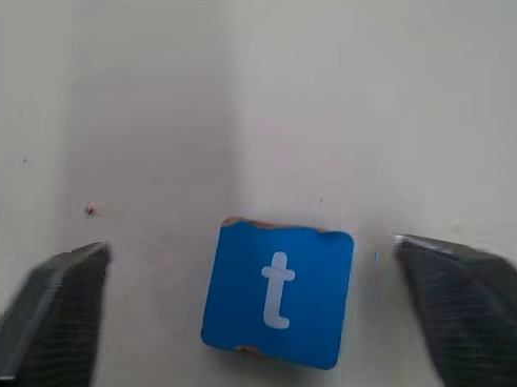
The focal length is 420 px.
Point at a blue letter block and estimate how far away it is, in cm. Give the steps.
Position in the image: (279, 294)
Opposite edges: (210, 283), (345, 302)
Span in pixels = sqrt((345 - 210)^2 + (302 - 283)^2) = 136 px
Real span ≈ 3.0 cm
Distance = focal length * real span / span in pixels = 420 * 3.0 / 136 = 9.3 cm
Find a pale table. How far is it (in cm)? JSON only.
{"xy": [186, 88], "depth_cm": 12.5}
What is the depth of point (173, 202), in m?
0.12
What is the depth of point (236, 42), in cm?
12.6
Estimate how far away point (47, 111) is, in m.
0.13
